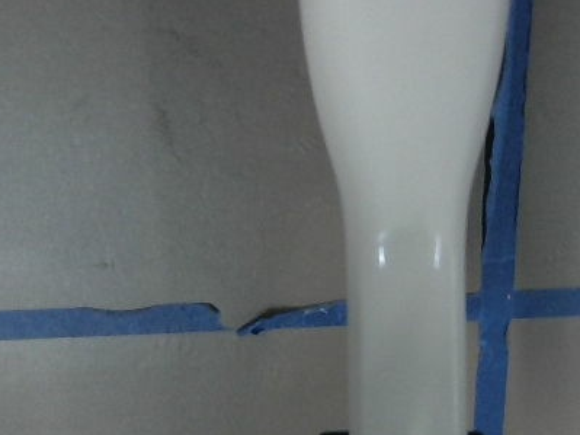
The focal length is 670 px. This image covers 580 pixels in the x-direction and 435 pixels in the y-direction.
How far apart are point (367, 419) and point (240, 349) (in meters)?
0.089

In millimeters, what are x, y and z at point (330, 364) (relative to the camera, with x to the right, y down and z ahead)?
(13, 46, 210)

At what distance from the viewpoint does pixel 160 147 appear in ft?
0.615

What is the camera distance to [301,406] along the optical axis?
217mm

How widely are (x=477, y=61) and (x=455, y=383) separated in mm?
62

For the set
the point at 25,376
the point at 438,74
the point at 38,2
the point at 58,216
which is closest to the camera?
the point at 438,74

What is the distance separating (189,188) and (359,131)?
0.080 meters

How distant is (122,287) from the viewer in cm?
20.4

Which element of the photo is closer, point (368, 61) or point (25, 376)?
point (368, 61)

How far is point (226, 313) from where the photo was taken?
0.205 metres

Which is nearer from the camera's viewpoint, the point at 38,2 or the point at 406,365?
the point at 406,365

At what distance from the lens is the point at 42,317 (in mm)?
209

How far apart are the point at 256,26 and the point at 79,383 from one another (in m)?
0.124

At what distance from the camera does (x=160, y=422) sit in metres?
0.222

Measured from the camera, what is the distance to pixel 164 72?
18.0 cm

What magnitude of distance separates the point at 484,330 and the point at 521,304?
14 mm

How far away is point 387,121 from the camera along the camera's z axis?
0.122 m

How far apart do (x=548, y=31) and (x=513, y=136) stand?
0.029m

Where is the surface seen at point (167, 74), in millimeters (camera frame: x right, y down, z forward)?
(-32, -37, 180)

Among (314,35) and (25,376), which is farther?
(25,376)

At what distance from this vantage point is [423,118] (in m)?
0.121

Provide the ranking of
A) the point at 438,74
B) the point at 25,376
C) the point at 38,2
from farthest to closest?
the point at 25,376, the point at 38,2, the point at 438,74

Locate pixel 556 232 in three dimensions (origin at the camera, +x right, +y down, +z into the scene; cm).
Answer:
(7.7, 0.4, 18.9)
